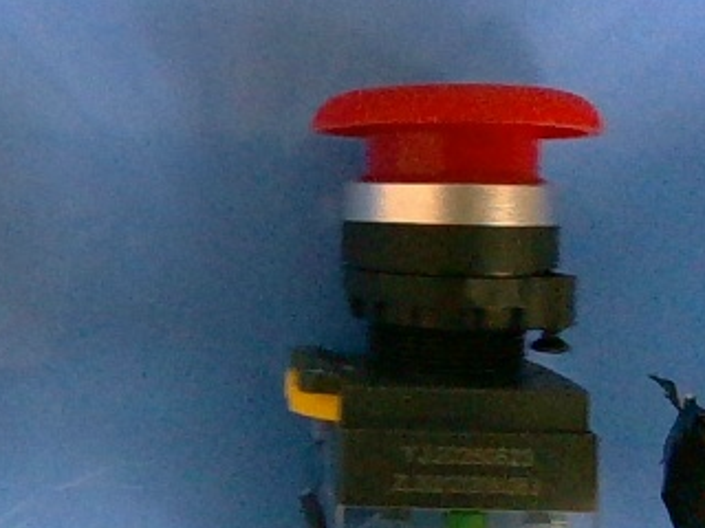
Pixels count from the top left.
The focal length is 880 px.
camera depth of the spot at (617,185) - 5.8 in
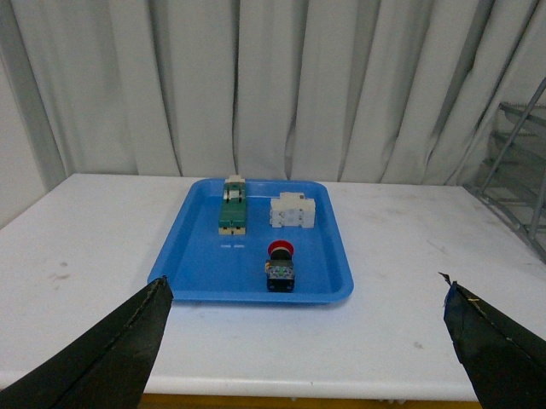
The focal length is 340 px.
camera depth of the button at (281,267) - 17.9 in
